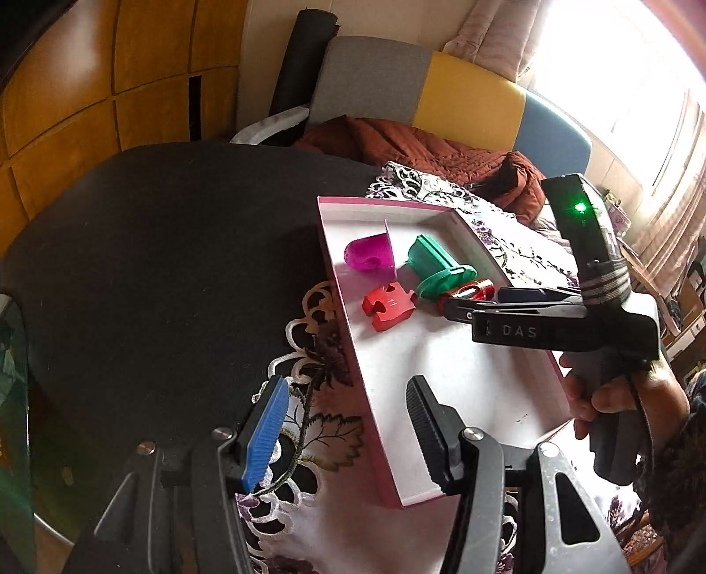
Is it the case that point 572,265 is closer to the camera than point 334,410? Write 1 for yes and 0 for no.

0

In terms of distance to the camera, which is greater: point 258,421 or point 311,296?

point 311,296

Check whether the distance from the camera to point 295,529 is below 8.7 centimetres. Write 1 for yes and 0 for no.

0

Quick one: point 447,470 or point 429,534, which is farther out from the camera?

point 429,534

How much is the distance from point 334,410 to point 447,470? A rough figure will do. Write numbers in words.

twelve centimetres

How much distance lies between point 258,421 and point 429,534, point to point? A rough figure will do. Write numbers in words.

fifteen centimetres

